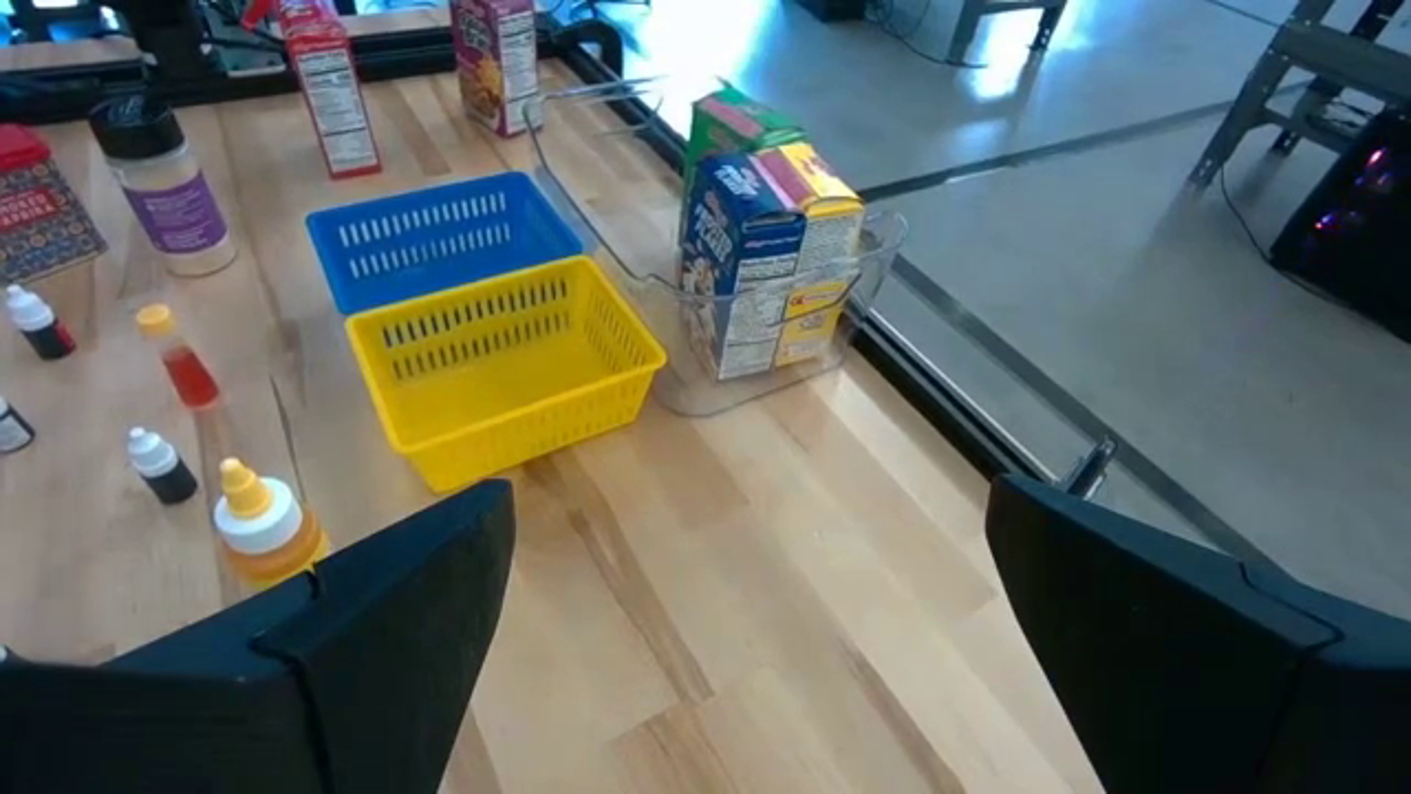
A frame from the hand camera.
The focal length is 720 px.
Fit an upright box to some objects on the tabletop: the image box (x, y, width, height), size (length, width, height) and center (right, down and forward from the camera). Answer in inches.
small black dropper bottle: [128, 428, 70, 77], [0.7, 0.6, 1.7], [-10.9, 1.5, 14.3] in

